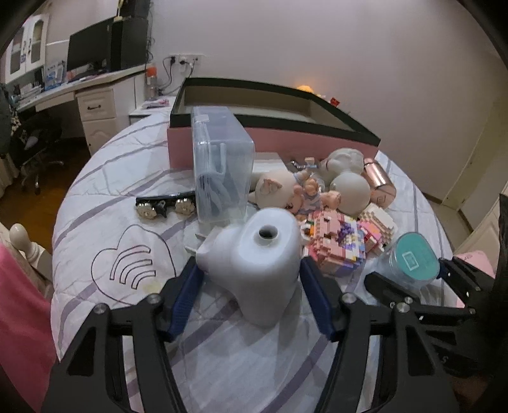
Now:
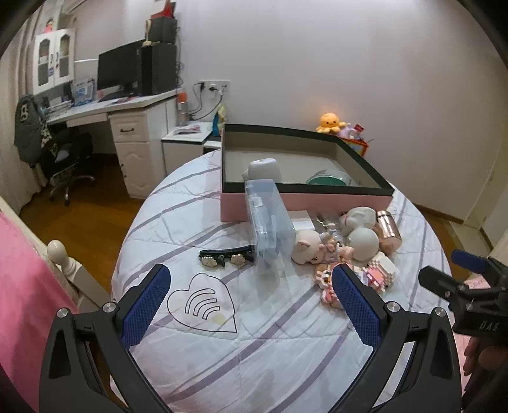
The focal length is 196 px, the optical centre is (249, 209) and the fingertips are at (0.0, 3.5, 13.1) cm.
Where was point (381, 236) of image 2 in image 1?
[371, 185]
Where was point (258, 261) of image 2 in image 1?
[199, 199]
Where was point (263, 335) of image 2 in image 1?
[217, 314]
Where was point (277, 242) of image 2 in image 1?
[226, 168]
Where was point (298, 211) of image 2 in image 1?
[266, 153]
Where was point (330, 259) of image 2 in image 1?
[311, 208]
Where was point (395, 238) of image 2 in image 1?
[390, 186]
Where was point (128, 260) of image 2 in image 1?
[61, 220]
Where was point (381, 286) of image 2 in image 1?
[379, 244]
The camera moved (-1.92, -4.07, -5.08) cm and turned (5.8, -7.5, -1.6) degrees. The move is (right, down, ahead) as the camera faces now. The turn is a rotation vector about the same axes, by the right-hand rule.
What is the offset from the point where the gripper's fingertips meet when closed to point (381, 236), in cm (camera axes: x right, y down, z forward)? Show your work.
Match in image 1: (371, 185)
Lens distortion: too large to triangulate
Depth by eye ≈ 21.9 cm
Right of the camera ≈ 17.7 cm
Down from the camera ≈ 3.7 cm
Offset = (right, down, depth) − fingertips = (17.7, 3.7, 21.9) − (0.0, 3.5, 13.1) = (17.7, 0.2, 8.8) cm
Between the fingers? no
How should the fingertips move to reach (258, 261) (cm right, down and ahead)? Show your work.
Match in image 1: (199, 199)
Lens distortion: small
With the camera's turn undone = (199, 199) rotated by (-5.8, 7.5, 1.6) degrees = (226, 218)
Shift in y = 218 − 261 = -43 px
Pixels from centre = 218 − 209 = 9 px
Depth = (focal length × move down − pixels from centre × move ahead) ÷ shift = (196 × (-4.07) − 9 × (-5.08)) ÷ (-43) = (-797.72 − (-45.72)) ÷ (-43) = -752 ÷ (-43) = 17.5 cm
Right of the camera ≈ 0.8 cm
Down from the camera ≈ 4.8 cm
Offset = (right, down, depth) − fingertips = (0.8, 4.8, 17.5) − (0.0, 3.5, 13.1) = (0.8, 1.3, 4.4) cm
Between the fingers? no
